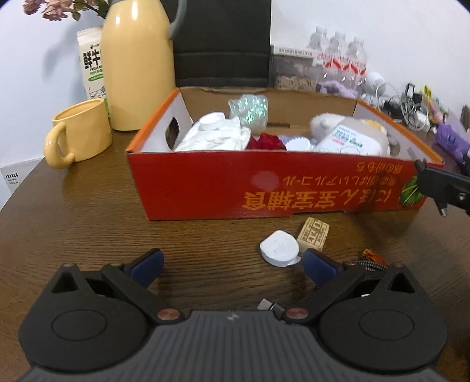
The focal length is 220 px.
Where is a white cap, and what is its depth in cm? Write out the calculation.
Pixel: (279, 248)
Endpoints: (269, 235), (291, 265)
Apparent span = √((291 − 269)² + (265 − 235)²) = 37 px
Actual span ≈ 2.9 cm
Distance = focal length × actual span / apparent span = 220 × 2.9 / 37 = 17.2 cm
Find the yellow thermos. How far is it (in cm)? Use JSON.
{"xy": [138, 65], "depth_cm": 29.5}
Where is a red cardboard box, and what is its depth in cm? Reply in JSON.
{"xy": [235, 188], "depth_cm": 17.2}
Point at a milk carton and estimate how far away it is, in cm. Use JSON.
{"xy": [91, 65], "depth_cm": 34.2}
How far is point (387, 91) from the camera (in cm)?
52.9
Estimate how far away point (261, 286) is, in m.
0.15
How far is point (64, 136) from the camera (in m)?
0.25
